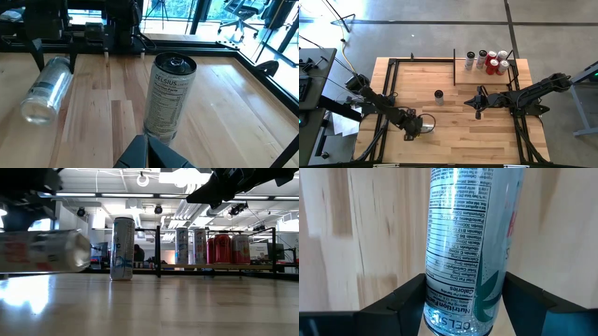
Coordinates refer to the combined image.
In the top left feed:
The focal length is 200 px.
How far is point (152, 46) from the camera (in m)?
0.631
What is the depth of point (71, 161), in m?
0.312
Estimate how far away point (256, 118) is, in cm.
42.6
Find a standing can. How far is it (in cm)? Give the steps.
Pixel: (170, 97)
Edges: (147, 90), (184, 102)
Size in the image = sqrt((184 - 147)**2 + (102 - 90)**2) = 39 px
Physical size ~ 5.2 cm
Distance = focal length * physical size / size in the image = 200 * 5.2 / 39 = 26.7 cm
